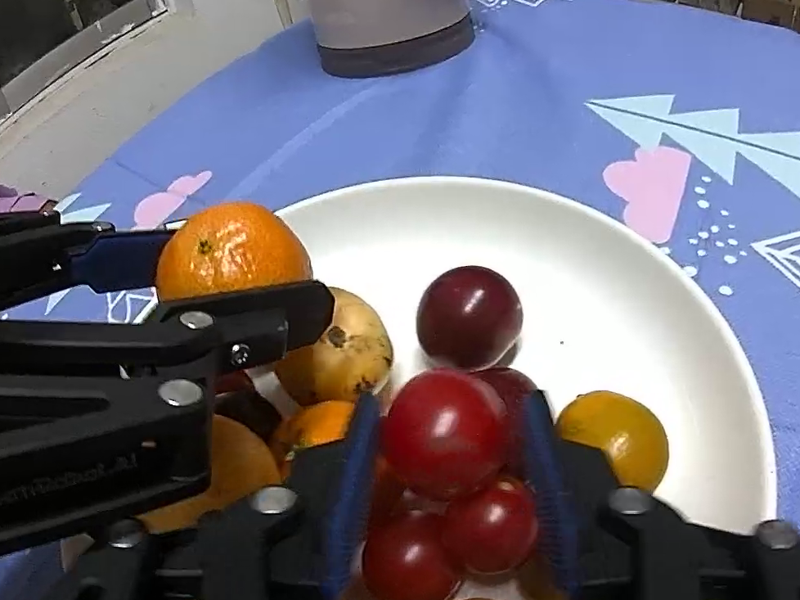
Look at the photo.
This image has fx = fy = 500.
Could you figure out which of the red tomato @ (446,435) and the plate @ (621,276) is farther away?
the plate
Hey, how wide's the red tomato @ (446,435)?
3.1 centimetres
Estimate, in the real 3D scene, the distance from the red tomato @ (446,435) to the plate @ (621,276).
11.5 centimetres
